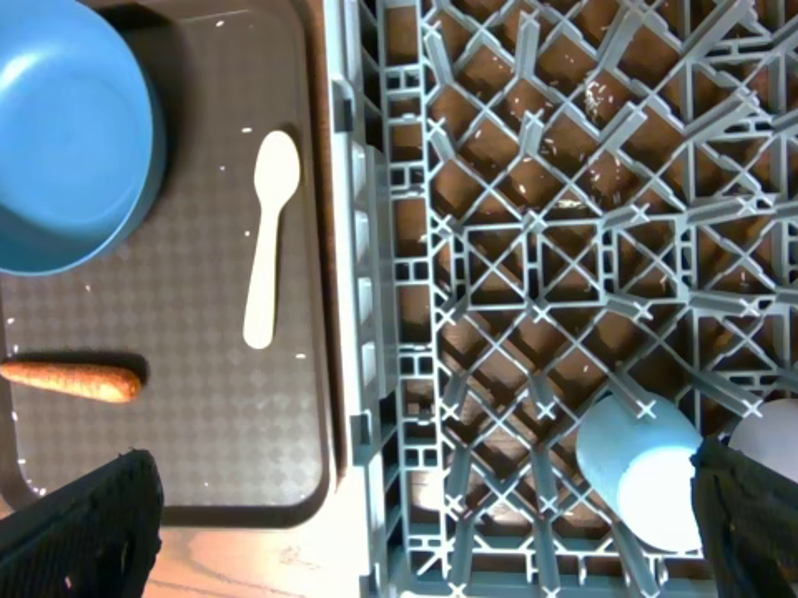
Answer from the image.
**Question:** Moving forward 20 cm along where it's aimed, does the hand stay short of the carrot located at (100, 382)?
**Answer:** Yes

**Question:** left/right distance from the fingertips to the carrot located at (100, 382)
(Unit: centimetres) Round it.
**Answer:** Left: 24 cm

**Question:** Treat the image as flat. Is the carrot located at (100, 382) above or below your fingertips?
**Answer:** Above

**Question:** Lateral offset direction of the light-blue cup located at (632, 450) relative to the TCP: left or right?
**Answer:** Right

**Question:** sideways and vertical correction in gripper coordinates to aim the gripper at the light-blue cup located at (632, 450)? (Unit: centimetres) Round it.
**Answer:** Right: 11 cm, then down: 12 cm

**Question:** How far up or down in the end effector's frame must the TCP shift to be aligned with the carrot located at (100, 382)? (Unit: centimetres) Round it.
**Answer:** Down: 16 cm

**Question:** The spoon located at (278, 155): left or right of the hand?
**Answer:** Left

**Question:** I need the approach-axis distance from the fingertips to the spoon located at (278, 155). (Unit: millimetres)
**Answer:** 329 mm

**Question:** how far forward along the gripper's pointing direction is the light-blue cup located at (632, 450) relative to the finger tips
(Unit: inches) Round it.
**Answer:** 6 in

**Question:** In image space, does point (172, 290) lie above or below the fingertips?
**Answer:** Above

